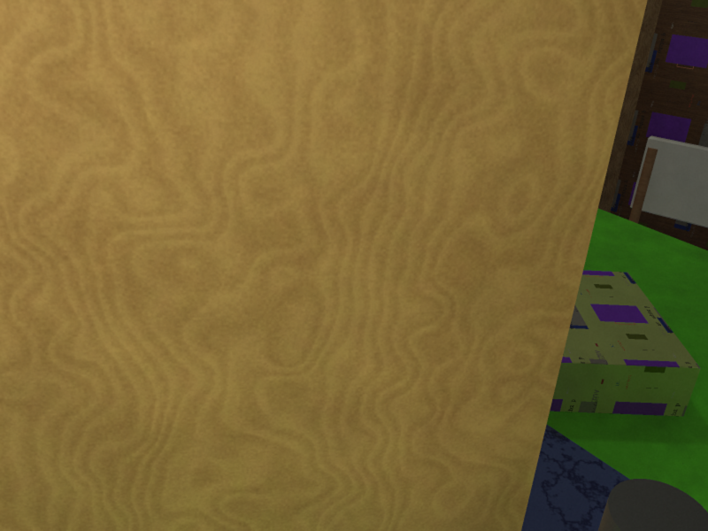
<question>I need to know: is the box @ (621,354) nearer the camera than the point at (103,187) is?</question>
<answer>No.</answer>
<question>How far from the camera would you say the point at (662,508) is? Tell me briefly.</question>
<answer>That's 20 centimeters.</answer>
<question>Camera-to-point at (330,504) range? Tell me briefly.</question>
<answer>That's 32 centimeters.</answer>
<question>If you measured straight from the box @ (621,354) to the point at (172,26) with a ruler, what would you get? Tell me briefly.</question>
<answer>It's about 61 centimeters.</answer>
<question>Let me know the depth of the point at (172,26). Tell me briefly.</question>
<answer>Around 21 centimeters.</answer>
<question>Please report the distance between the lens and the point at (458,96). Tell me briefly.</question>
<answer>It's roughly 24 centimeters from the lens.</answer>
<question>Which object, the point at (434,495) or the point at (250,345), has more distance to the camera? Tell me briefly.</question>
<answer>The point at (434,495), it's more distant.</answer>
